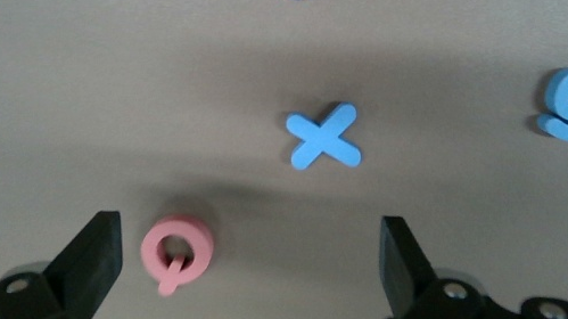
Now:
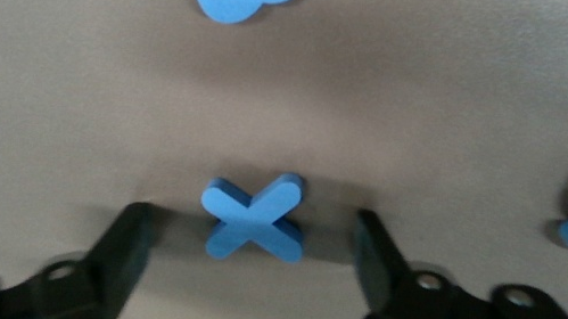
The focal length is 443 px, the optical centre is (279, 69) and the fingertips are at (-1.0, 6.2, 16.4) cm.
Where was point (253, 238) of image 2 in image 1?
[325, 150]
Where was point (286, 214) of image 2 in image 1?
[346, 130]
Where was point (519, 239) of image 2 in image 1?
[511, 133]
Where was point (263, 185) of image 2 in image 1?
[328, 111]
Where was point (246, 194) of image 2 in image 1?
[316, 120]
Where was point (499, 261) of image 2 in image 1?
[499, 152]
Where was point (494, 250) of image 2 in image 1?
[495, 144]
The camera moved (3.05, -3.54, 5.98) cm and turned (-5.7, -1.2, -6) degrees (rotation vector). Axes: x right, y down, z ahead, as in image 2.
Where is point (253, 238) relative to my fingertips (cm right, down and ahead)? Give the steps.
Same point in image 1: (325, 150)
Lens distortion: small
Without the rotation = (325, 150) rotated by (5.7, 1.2, 6) degrees = (327, 110)
Disparity in y = 110 - 238 = -128 px
Pixels from centre = 110 - 69 = 41 px
Depth = (focal length * move down - pixels from centre * move ahead) / disparity = (443 * (-3.54) - 41 * 5.98) / (-128) = (-1568.22 - 245.18) / (-128) = -1813.4 / (-128) = 14.2 cm
Right of the camera = (x - centre x) * depth / focal length = (253 - 279) * 14.2 / 443 = -0.8 cm
Down from the camera = (y - centre y) * depth / focal length = (238 - 69) * 14.2 / 443 = 5.4 cm
From the fingertips = (right, down, depth) - fingertips = (-0.8, 5.4, 14.2) - (-1.0, 6.2, 16.4) = (0.2, -0.8, -2.2) cm
Between the fingers? yes
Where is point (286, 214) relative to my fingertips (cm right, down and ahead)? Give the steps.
Same point in image 1: (346, 130)
Lens distortion: small
Without the rotation = (346, 130) rotated by (5.7, 1.2, 6) degrees = (350, 93)
Disparity in y = 93 - 214 = -121 px
Pixels from centre = 93 - 69 = 24 px
Depth = (focal length * move down - pixels from centre * move ahead) / disparity = (443 * (-3.54) - 24 * 5.98) / (-121) = (-1568.22 - 143.52) / (-121) = -1711.74 / (-121) = 14.1 cm
Right of the camera = (x - centre x) * depth / focal length = (286 - 279) * 14.1 / 443 = 0.2 cm
Down from the camera = (y - centre y) * depth / focal length = (214 - 69) * 14.1 / 443 = 4.6 cm
From the fingertips = (right, down, depth) - fingertips = (0.2, 4.6, 14.1) - (-1.0, 6.2, 16.4) = (1.2, -1.6, -2.3) cm
Between the fingers? maybe
